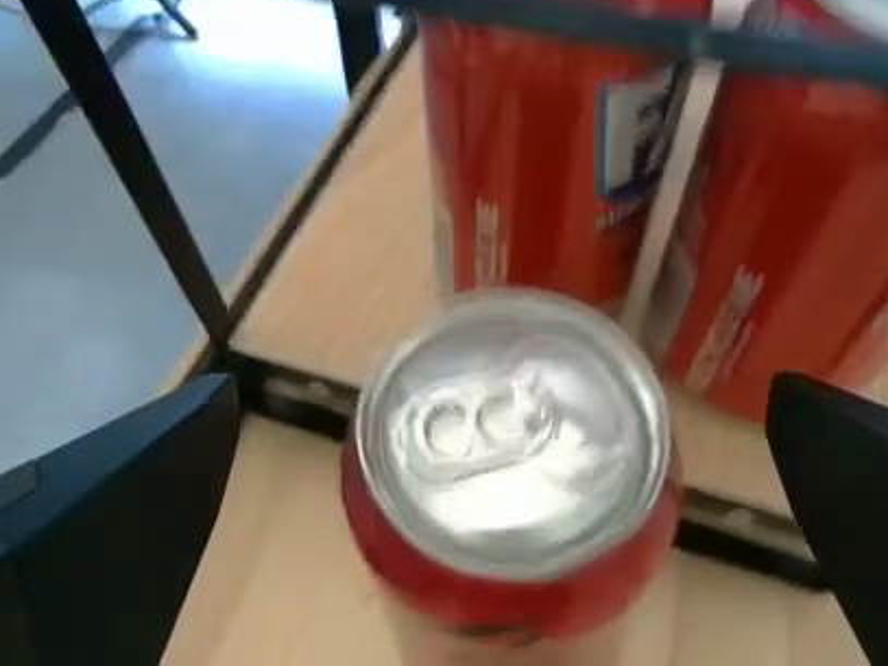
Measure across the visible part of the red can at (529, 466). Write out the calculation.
Physical span ≈ 5.9 cm
Edge pixels: (341, 466), (675, 466)
Span in pixels = 675 − 341 = 334 px
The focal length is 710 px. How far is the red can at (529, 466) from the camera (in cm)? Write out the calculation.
Depth = focal length × physical span ÷ span in pixels = 710 × 5.9 ÷ 334 = 12.5 cm
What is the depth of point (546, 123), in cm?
15.5
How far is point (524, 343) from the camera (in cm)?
13.6
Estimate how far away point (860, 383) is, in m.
0.185
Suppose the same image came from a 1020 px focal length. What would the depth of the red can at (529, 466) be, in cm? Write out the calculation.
Depth = focal length × physical span ÷ span in pixels = 1020 × 5.9 ÷ 334 = 18.0 cm
